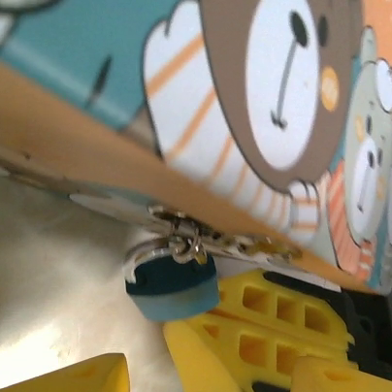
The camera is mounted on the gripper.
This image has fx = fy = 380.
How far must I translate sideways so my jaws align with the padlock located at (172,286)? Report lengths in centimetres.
1.0 centimeters to the left.
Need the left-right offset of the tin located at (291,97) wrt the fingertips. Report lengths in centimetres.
1.3 centimeters to the right.
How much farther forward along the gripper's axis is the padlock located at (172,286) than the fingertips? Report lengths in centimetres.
About 1.8 centimeters.
